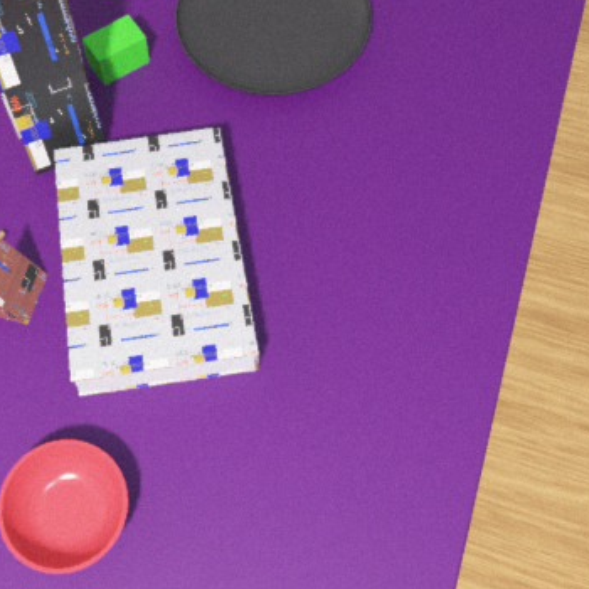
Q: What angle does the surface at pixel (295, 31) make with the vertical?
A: around 90 deg
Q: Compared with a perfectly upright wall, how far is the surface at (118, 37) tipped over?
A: around 90 deg
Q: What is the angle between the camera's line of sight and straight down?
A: around 24 deg
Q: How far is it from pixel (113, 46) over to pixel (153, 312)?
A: around 9.8 in
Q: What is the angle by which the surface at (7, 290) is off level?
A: around 61 deg
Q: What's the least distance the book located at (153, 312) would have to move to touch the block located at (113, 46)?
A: around 3.3 in
